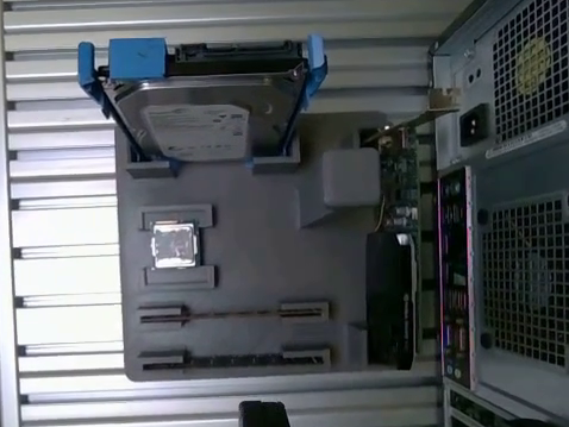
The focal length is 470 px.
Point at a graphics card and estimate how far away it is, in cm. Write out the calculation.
Location: (389, 296)
Endpoints: (390, 231), (390, 366)
Apparent size = 366 - 231 = 135 px
Physical size ≈ 9.1 cm
Distance from the camera = focal length · physical size / apparent size = 470 · 9.1 / 135 = 31.7 cm
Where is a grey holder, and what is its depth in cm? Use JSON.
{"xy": [241, 219], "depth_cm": 37.0}
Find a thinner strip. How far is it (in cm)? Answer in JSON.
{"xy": [236, 315], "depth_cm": 37.1}
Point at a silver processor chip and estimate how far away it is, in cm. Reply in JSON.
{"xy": [173, 245], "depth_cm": 35.9}
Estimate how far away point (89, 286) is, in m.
0.378
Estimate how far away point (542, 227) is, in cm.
25.3
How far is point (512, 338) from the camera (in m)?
0.281
